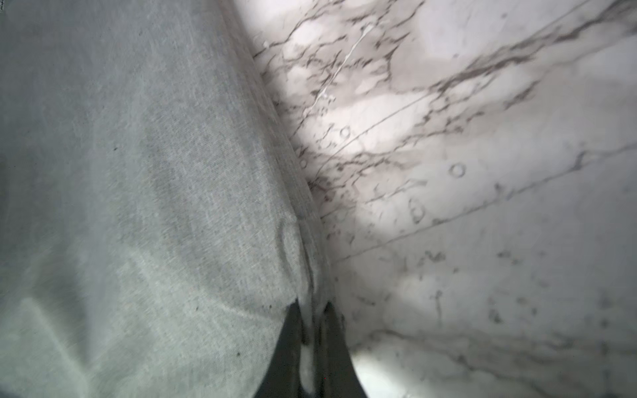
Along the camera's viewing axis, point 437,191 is 0.093 m out.
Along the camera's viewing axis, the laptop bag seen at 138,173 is 0.109 m out.
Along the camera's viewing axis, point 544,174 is 0.078 m out.
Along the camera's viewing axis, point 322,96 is 0.118 m out.
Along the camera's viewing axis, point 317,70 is 0.120 m out.
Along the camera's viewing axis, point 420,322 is 0.095 m out.
